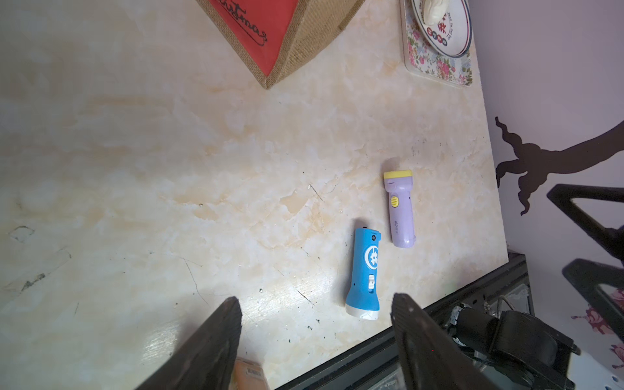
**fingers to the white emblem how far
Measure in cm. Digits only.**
24.7

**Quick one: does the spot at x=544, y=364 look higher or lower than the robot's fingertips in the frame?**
lower

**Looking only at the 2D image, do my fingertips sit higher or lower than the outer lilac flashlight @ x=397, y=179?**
lower

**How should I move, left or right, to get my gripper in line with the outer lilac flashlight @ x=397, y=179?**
right

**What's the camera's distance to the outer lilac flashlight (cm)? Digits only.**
35.5

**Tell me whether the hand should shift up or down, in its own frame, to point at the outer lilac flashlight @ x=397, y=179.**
down

